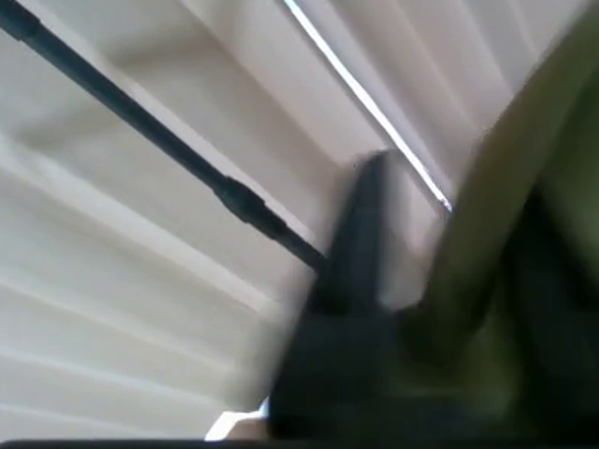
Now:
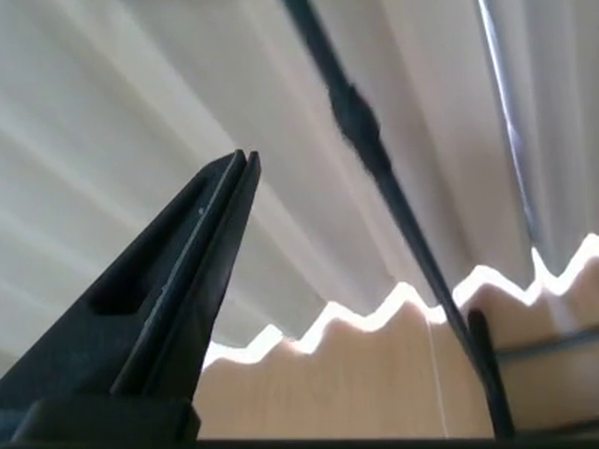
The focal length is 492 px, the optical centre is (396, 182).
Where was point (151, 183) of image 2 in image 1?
[117, 289]
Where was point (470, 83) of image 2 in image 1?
[359, 134]
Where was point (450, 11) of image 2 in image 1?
[318, 85]
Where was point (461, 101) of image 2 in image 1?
[358, 150]
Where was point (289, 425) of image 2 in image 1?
out of view
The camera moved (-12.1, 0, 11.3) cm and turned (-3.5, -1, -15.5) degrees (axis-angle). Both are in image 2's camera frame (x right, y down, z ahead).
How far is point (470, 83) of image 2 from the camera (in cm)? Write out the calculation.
Match in image 1: (359, 134)
Lens distortion: small
With the camera's turn undone = (359, 134) rotated by (3.5, 1, 15.5) degrees = (386, 97)
Shift in x = 386 - 470 = -84 px
Pixels from centre = 386 - 396 = -10 px
Depth = (focal length × move right - pixels from centre × move ahead) / shift = (492 × (-12.1) - (-10) × 11.3) / (-84) = (-5953.2 - (-113)) / (-84) = -5840.2 / (-84) = 69.5 cm
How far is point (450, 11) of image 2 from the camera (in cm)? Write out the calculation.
Match in image 1: (318, 85)
Lens distortion: small
With the camera's turn undone = (318, 85) rotated by (3.5, 1, 15.5) degrees = (359, 37)
Shift in x = 359 - 450 = -91 px
Pixels from centre = 359 - 396 = -37 px
Depth = (focal length × move right - pixels from centre × move ahead) / shift = (492 × (-12.1) - (-37) × 11.3) / (-91) = (-5953.2 - (-418.1)) / (-91) = -5535.1 / (-91) = 60.8 cm
